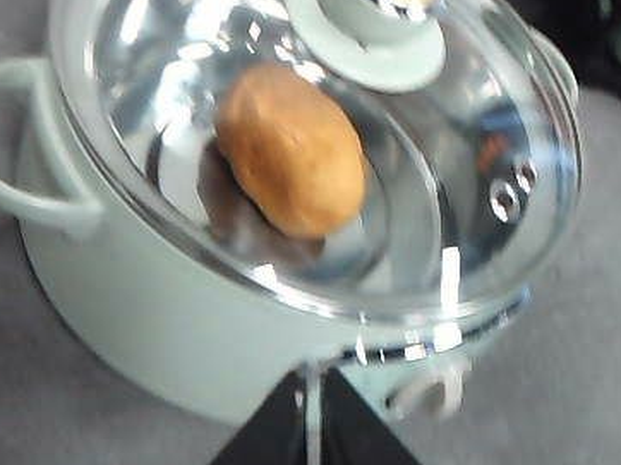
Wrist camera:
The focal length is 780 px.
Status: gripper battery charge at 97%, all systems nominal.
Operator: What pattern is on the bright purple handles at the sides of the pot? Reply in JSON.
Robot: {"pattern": null, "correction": "The handles are not bright purple; they are pale green."}
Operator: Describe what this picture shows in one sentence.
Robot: A close view of a pale green pot with a clear lid and an orange-brown, potato-like object on it, with dark gripper tips at the bottom edge.
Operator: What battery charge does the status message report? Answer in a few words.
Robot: 97%
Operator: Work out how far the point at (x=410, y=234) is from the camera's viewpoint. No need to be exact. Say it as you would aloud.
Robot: forty-three centimetres
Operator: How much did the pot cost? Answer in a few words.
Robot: Can't tell from the photo.
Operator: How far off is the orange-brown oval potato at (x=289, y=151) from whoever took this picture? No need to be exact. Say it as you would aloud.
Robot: thirty-six centimetres
